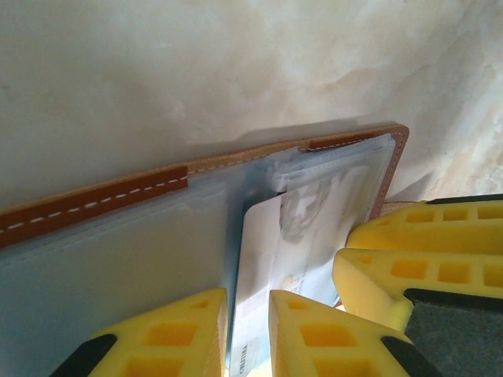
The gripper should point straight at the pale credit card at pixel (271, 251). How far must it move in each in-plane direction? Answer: right: 0.3 inches and up: 0.6 inches
